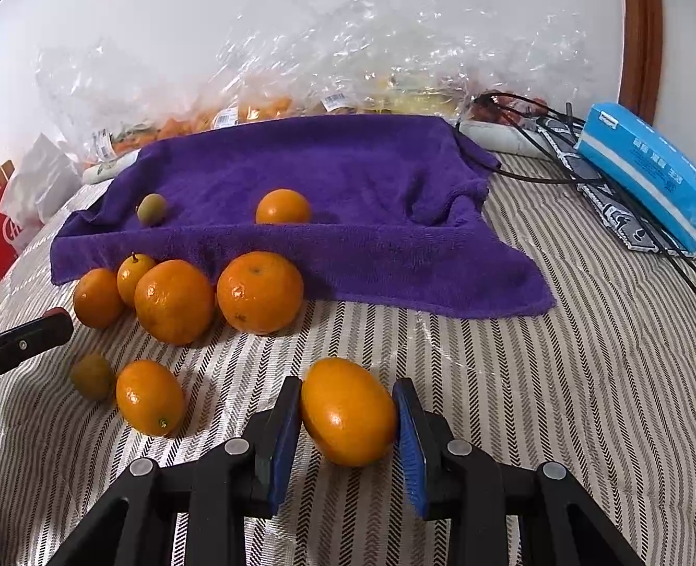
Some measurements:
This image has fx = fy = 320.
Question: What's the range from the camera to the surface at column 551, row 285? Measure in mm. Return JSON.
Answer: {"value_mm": 163}

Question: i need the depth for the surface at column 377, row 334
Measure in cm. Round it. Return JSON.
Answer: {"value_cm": 15}

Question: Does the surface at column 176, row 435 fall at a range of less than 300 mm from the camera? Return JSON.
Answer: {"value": true}

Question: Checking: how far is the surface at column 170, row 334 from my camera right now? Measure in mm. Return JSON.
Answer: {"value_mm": 139}

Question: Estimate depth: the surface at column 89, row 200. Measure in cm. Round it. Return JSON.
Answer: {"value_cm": 35}

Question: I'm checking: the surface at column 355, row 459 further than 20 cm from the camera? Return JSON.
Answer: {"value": false}

